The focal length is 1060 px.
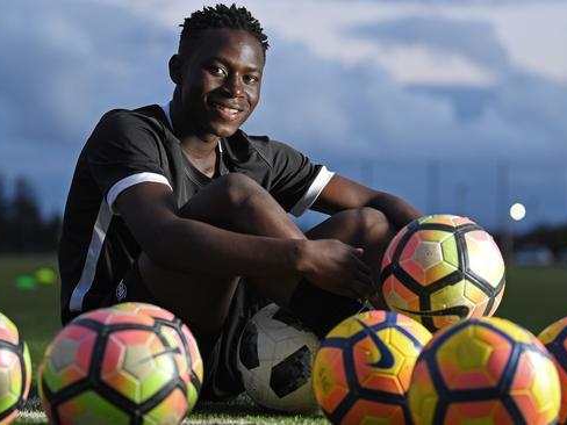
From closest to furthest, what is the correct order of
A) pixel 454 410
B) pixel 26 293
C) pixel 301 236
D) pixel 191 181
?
pixel 454 410
pixel 301 236
pixel 191 181
pixel 26 293

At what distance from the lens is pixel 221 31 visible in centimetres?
559

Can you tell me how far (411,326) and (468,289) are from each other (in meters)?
0.67

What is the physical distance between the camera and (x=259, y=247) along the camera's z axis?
4589 mm

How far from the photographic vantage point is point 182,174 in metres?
5.54

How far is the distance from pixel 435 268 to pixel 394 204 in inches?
51.0

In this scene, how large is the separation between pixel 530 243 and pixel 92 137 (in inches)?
2440

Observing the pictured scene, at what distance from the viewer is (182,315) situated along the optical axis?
5039 mm

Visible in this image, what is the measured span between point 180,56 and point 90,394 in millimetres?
2434

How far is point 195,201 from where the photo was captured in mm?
4776

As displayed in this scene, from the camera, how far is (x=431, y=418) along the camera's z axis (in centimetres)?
379

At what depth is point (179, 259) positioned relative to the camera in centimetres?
463

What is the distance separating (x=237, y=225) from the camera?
4.70m

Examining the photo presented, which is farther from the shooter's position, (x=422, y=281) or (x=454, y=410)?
(x=422, y=281)

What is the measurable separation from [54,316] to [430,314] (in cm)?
846

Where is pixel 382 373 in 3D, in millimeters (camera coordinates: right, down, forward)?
(393, 637, 4228)

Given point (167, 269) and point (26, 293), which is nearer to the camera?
point (167, 269)

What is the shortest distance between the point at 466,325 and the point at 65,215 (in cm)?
256

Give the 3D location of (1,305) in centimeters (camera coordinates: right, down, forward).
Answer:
(-393, 130, 1475)

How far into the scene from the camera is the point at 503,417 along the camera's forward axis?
3718mm

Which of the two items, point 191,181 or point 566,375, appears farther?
point 191,181

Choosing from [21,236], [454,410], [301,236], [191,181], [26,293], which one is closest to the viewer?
[454,410]

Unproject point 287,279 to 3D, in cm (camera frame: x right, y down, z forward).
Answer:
(2, 30, 486)
